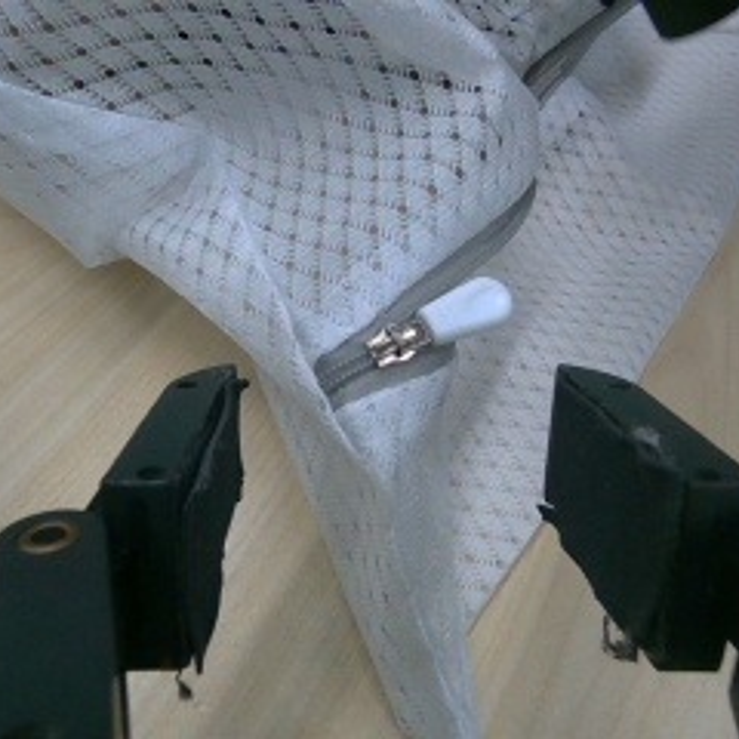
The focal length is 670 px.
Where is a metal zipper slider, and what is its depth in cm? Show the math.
Pixel: (475, 306)
Edges: (374, 357), (506, 291)
Size in the image = √((506 - 374)² + (357 - 291)²) = 148 px
Real size ≈ 2.8 cm
Distance = focal length × real size / size in the image = 670 × 2.8 / 148 = 12.7 cm
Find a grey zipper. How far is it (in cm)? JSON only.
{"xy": [352, 371], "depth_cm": 12.5}
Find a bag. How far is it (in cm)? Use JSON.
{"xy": [312, 152], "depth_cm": 14.6}
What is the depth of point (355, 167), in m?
0.142
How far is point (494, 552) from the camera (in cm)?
15.9
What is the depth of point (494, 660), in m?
0.146
